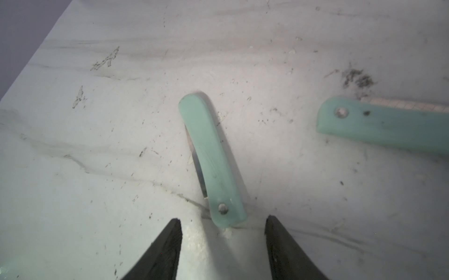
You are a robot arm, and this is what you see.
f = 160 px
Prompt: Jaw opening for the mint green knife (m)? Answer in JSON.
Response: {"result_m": 0.021}

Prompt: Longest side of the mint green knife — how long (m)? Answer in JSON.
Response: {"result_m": 0.097}

